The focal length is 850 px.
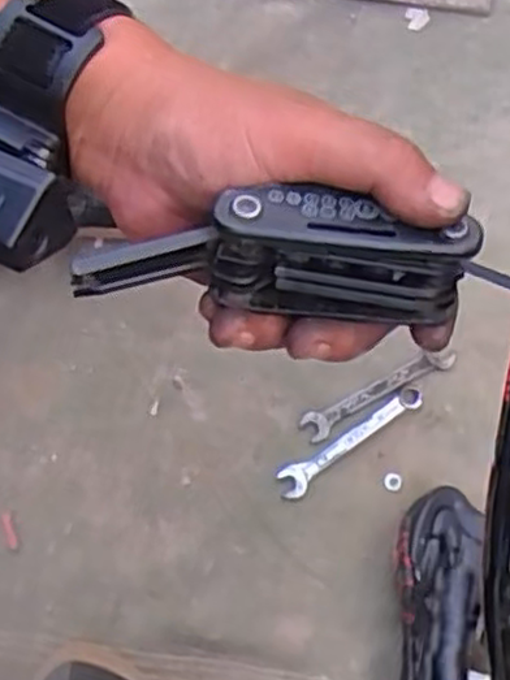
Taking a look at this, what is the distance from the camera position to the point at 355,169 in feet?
0.868

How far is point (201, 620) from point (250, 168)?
0.594 metres

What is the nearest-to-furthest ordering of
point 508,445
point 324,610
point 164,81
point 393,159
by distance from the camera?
point 393,159
point 164,81
point 508,445
point 324,610

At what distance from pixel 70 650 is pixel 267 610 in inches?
6.75

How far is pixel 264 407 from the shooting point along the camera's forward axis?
810mm

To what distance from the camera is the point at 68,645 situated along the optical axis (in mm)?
795

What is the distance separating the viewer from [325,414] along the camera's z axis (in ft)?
2.636

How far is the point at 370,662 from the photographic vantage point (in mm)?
775

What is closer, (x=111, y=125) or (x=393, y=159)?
(x=393, y=159)

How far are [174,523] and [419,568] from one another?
22.1cm

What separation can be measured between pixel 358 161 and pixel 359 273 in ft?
0.138

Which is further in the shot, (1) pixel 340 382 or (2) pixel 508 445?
(1) pixel 340 382

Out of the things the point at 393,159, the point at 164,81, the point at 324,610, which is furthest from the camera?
the point at 324,610

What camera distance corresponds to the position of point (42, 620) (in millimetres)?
797

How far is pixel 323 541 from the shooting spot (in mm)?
789

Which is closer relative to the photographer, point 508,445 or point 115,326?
point 508,445

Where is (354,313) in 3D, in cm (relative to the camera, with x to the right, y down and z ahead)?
(3.5, -0.9, 30.0)

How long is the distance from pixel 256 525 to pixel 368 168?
1.895 feet

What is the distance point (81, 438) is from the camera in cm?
81.8

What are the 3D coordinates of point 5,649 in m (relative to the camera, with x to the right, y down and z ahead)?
(-0.210, 0.260, 0.795)

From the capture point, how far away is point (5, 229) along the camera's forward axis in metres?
0.292

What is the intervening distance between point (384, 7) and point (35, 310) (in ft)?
1.549

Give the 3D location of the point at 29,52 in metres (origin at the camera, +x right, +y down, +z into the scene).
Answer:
(-0.077, -0.098, 0.287)
